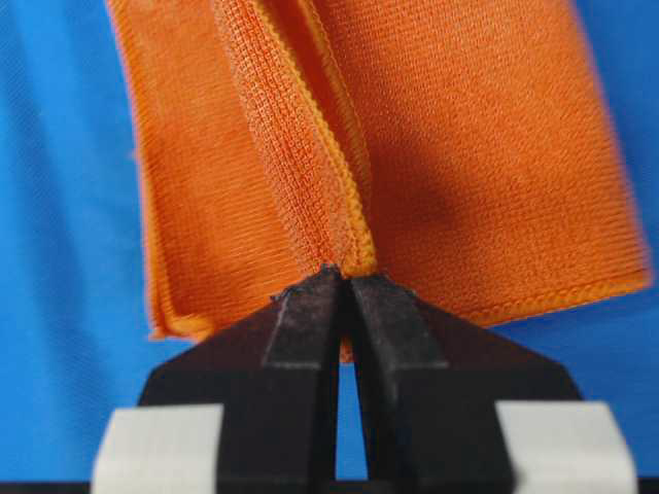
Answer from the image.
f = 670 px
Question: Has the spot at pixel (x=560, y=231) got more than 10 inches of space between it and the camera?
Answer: Nope.

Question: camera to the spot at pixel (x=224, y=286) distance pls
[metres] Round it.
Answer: 0.19 metres.

